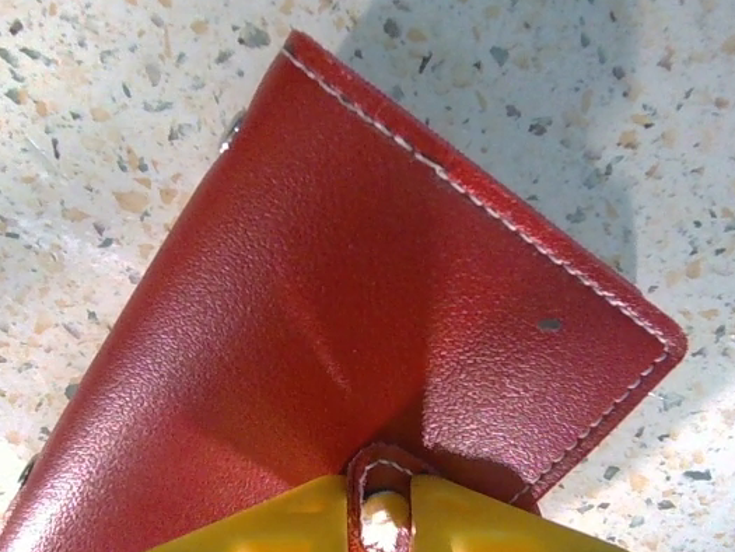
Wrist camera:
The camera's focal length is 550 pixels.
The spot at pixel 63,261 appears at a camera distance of 9.5 cm.
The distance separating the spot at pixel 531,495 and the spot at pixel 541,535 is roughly 2.3 cm.
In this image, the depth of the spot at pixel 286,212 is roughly 7.2 cm.
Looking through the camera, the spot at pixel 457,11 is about 8.2 cm away.
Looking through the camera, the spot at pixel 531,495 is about 9.0 cm away.
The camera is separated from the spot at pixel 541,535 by 6.7 cm.
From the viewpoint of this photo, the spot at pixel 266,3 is 8.2 cm away.
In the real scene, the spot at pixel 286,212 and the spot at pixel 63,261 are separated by 4.8 cm, point to point.
